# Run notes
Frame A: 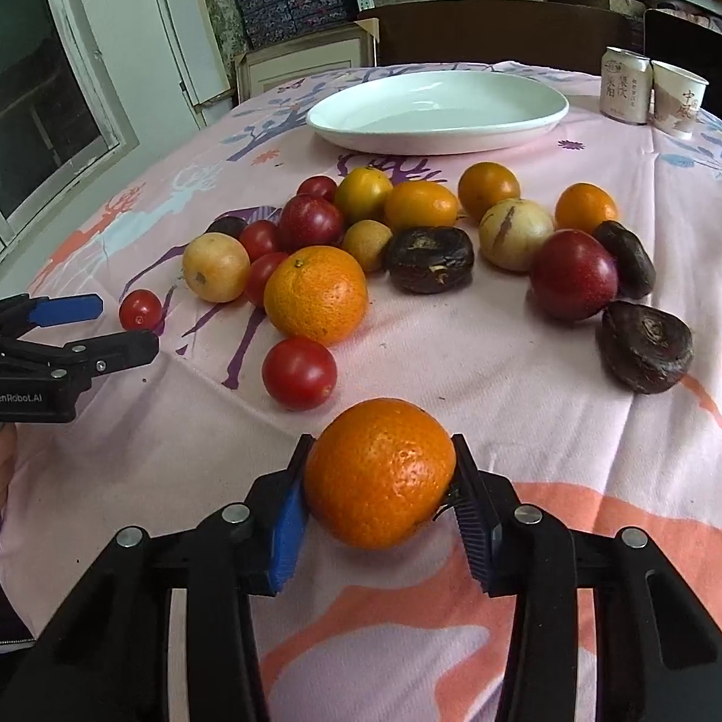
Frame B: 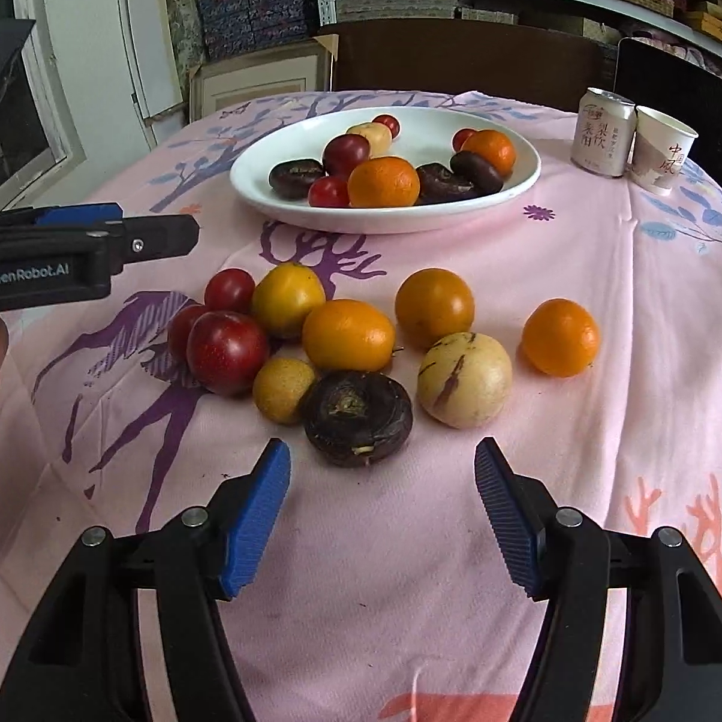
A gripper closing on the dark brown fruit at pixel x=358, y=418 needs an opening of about 0.044 m.
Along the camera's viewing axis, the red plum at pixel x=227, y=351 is 0.149 m out.
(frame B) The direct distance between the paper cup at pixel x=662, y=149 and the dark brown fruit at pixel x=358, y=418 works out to 0.379 m.
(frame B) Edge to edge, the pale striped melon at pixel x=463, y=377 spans 0.036 m.
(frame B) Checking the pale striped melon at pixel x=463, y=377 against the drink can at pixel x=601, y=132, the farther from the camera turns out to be the drink can.
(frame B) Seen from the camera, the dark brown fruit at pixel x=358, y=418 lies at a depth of 0.136 m.
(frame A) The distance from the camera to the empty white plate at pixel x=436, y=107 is 0.340 m.
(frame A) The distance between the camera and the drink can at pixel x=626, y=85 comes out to 0.262 m.
